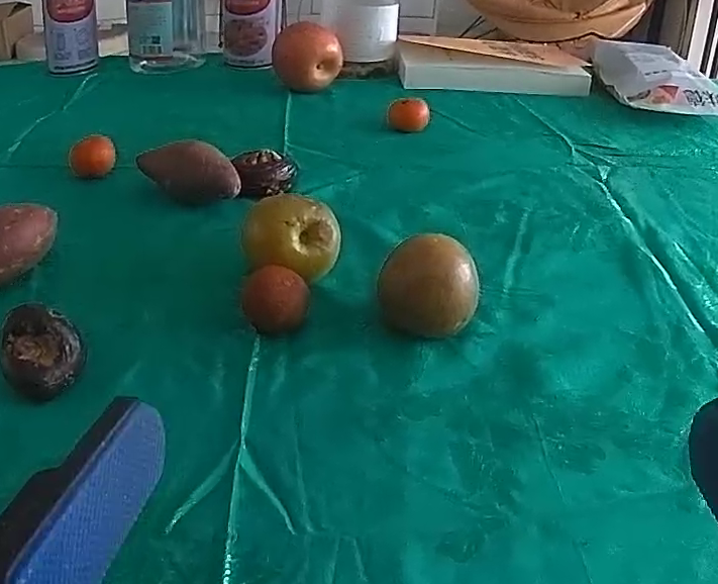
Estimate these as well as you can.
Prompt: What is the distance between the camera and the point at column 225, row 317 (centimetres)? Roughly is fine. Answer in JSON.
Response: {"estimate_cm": 31}

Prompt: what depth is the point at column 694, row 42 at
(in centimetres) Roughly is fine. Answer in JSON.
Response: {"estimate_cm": 212}

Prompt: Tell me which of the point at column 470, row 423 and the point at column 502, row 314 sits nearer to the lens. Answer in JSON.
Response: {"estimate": "point at column 470, row 423"}

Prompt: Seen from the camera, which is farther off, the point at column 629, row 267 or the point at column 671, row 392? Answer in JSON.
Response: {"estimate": "point at column 629, row 267"}

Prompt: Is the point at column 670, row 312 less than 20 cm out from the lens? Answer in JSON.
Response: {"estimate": false}

